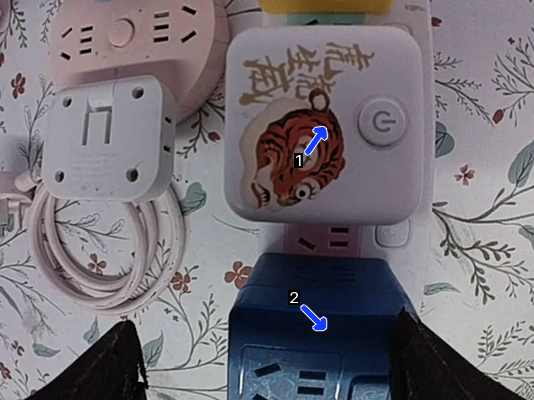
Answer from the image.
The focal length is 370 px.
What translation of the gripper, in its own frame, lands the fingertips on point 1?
1.5 centimetres right; 5.2 centimetres up; 2.7 centimetres forward
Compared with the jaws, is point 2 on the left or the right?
Right
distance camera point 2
Approx. 9.8 centimetres
